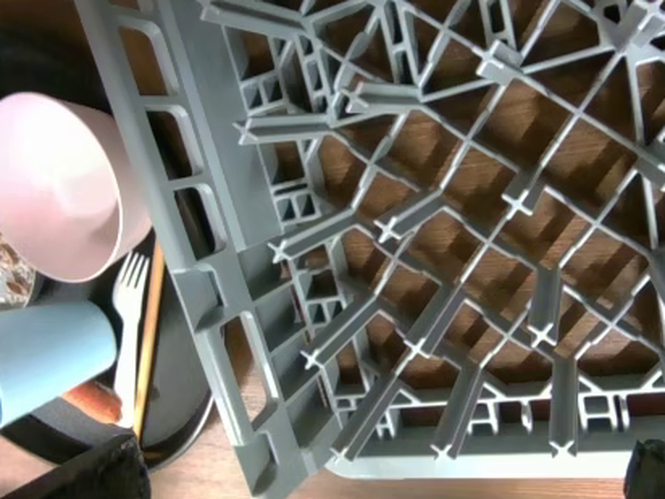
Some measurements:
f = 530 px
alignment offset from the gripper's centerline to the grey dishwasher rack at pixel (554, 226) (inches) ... 3.5 right and 0.9 down
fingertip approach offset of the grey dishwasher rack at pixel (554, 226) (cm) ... 19.8
